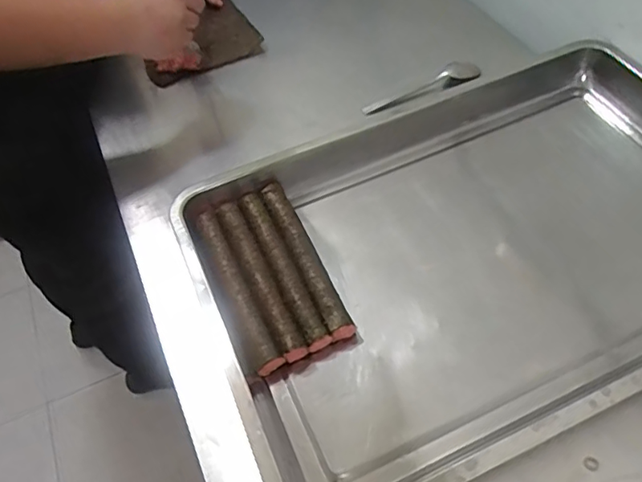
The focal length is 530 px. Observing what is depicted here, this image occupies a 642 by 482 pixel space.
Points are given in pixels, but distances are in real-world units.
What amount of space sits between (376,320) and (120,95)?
481 mm

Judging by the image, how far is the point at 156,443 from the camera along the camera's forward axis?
1378 millimetres

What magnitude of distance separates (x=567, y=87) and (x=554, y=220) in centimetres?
21.3

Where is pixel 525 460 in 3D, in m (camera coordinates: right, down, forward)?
(0.170, 0.183, 0.445)

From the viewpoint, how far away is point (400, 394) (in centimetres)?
49.2

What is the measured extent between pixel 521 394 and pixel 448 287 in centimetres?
12.4

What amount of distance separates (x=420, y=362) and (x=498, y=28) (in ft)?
1.802

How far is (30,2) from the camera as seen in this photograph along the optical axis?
556 millimetres

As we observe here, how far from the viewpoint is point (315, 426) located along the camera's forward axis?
0.481 m

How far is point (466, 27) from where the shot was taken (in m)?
0.815

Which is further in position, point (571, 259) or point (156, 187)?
point (156, 187)

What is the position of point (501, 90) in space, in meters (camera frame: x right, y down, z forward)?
(0.226, -0.188, 0.667)

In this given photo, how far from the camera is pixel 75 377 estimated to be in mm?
1337

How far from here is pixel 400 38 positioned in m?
0.820

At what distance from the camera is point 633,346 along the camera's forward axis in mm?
497

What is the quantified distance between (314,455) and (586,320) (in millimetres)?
288

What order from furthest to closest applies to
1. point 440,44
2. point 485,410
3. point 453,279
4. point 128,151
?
point 440,44
point 128,151
point 453,279
point 485,410

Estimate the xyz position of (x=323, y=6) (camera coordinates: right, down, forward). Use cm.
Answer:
(0.3, -38.1, 86.7)

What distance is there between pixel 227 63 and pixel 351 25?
20.6 centimetres

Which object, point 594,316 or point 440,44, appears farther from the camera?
point 440,44

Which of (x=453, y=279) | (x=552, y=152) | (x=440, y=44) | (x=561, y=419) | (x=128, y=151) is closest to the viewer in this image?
(x=561, y=419)

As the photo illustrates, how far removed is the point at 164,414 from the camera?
1367 mm

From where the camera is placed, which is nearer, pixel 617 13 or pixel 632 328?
pixel 632 328
